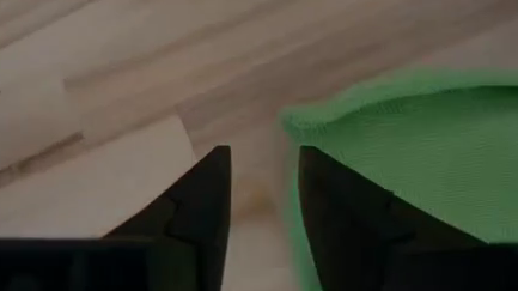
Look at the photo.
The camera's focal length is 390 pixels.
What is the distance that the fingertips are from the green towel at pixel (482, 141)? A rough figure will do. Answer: 0.11 meters.
